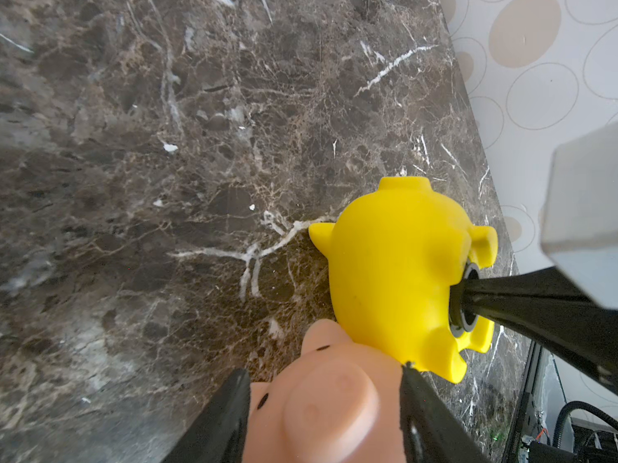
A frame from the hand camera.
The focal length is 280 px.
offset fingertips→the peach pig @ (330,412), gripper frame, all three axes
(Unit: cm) right: 0.2 / down: 1.5 / back: 0.0
